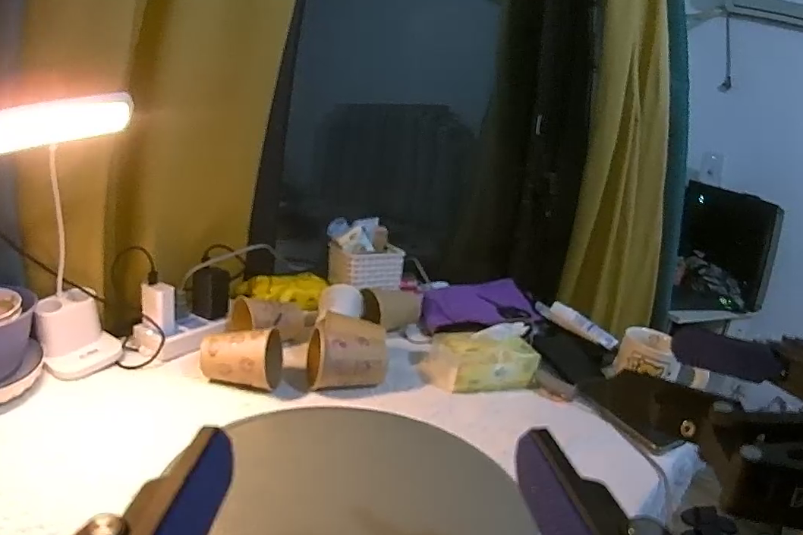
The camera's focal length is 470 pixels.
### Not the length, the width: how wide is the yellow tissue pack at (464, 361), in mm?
71 mm

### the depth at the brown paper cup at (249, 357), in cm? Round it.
50 cm

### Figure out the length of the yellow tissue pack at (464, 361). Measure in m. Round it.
0.16 m

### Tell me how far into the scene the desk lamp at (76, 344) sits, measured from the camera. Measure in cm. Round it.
49 cm

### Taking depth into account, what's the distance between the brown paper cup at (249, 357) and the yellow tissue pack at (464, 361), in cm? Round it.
25 cm

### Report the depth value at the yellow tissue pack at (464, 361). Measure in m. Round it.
0.55 m

